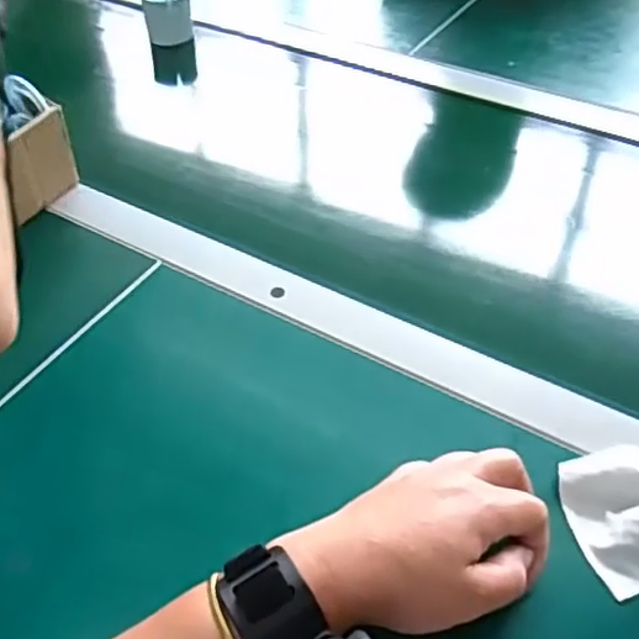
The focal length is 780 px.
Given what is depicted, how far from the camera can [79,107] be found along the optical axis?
7.160ft

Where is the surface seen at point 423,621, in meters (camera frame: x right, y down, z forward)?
(0.045, 0.132, 0.347)

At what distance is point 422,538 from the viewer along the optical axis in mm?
353

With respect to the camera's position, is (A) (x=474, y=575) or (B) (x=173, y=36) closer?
(A) (x=474, y=575)

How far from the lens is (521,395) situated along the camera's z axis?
0.489 m

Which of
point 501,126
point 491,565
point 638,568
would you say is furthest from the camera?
point 501,126

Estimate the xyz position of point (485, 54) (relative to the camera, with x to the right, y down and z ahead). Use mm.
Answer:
(177, -283, 837)

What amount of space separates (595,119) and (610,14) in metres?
0.234

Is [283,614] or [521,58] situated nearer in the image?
[283,614]

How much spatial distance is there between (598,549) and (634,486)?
0.041m

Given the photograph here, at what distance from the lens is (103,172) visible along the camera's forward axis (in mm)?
2387

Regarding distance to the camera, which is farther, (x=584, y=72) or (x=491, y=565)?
(x=584, y=72)

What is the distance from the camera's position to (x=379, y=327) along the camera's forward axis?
1.752 ft

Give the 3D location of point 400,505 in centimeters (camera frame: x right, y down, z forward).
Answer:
(3.8, 8.7, 37.1)

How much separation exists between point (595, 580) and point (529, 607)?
0.037m

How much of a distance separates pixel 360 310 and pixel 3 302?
26.4 cm

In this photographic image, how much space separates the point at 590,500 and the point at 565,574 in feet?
0.147

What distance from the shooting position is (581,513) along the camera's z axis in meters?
0.435

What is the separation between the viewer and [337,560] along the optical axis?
1.126 ft

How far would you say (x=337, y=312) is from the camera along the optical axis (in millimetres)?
545

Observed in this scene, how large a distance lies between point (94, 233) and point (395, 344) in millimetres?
269

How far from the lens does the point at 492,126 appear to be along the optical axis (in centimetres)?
133.1

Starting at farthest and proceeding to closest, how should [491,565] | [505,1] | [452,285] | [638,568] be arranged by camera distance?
[505,1] → [452,285] → [638,568] → [491,565]
